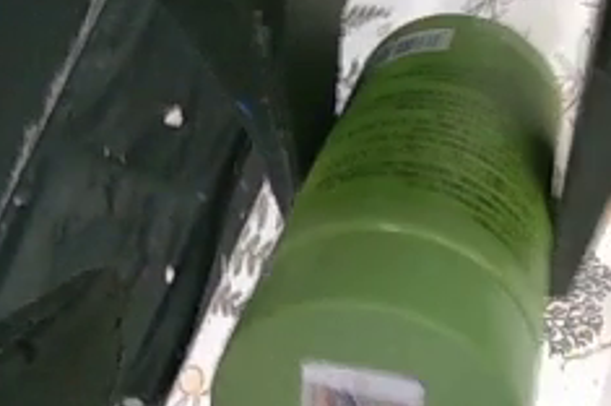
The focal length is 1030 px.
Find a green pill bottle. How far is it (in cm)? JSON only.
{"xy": [378, 370], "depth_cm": 14.8}
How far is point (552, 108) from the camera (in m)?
0.216
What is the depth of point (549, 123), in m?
0.211
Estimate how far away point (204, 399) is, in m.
0.319
